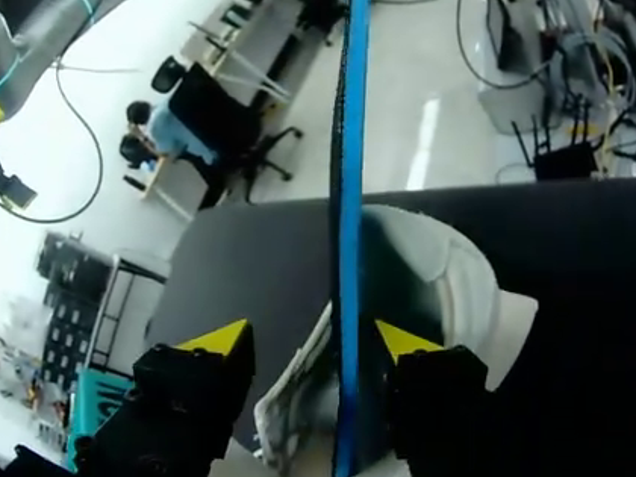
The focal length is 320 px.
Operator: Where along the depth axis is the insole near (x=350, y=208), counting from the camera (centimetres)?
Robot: 9.4 cm.
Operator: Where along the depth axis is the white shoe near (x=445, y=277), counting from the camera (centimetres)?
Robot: 12.3 cm.
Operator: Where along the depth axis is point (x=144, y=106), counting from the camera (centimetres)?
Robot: 185.9 cm.
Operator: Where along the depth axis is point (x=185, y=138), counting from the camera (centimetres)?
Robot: 192.6 cm.
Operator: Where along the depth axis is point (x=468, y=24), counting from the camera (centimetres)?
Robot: 134.1 cm.
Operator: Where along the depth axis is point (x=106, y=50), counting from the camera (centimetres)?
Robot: 219.3 cm.
